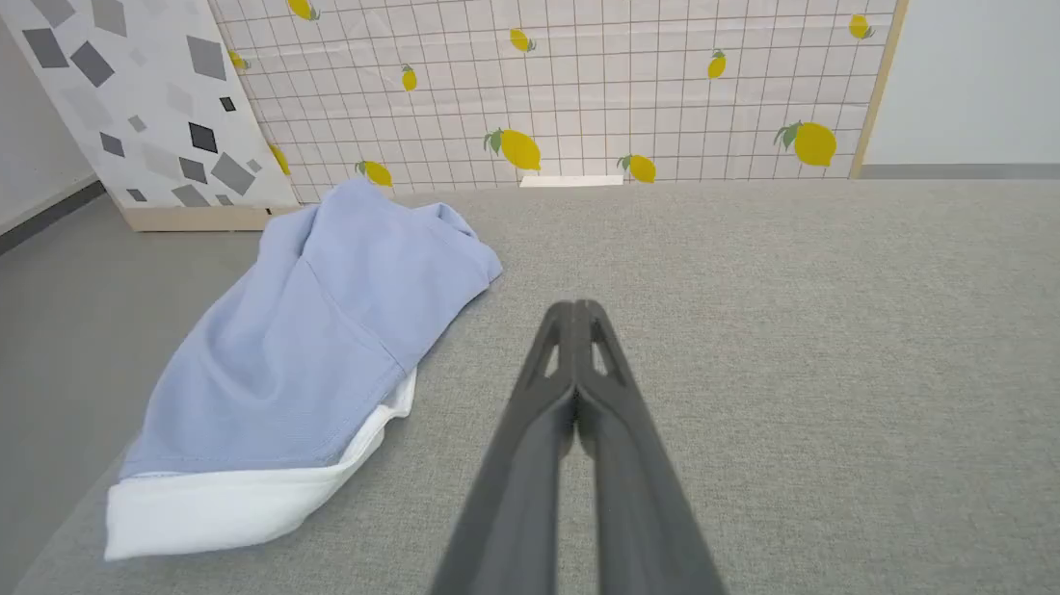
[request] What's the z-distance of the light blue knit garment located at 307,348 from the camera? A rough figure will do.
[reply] It's roughly 24 centimeters from the lens.
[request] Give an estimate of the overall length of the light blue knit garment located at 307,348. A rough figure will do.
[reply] It's 25 centimeters long.
